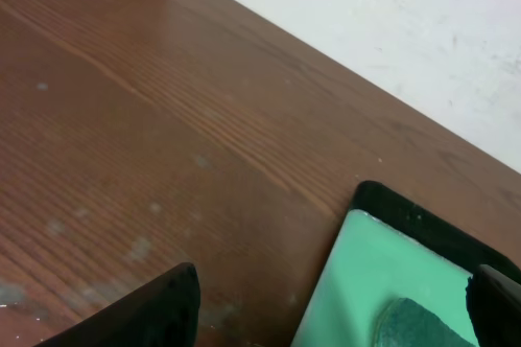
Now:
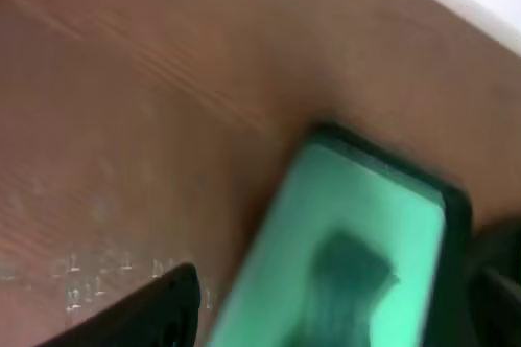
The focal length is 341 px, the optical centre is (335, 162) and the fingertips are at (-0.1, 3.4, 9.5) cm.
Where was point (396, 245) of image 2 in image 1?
[452, 316]
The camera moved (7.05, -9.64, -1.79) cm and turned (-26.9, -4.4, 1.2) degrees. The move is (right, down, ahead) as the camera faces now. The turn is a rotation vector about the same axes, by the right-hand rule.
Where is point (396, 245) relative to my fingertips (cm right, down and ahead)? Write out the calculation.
Match in image 1: (452, 316)
Lens distortion: small
Without the rotation = (452, 316) rotated by (26.9, 4.4, -1.2) degrees = (472, 146)
Disparity in y = 146 - 245 = -99 px
Pixels from centre = 146 - 162 = -16 px
Depth = (focal length * move down - pixels from centre * move ahead) / disparity = (341 * (-9.64) - (-16) * (-1.79)) / (-99) = (-3287.24 - 28.64) / (-99) = -3315.88 / (-99) = 33.5 cm
Right of the camera = (x - centre x) * depth / focal length = (396 - 335) * 33.5 / 341 = 6.0 cm
Down from the camera = (y - centre y) * depth / focal length = (245 - 162) * 33.5 / 341 = 8.2 cm
Offset = (right, down, depth) - fingertips = (6.0, 8.2, 33.5) - (-0.1, 3.4, 9.5) = (6.1, 4.8, 24.0) cm
Between the fingers? no
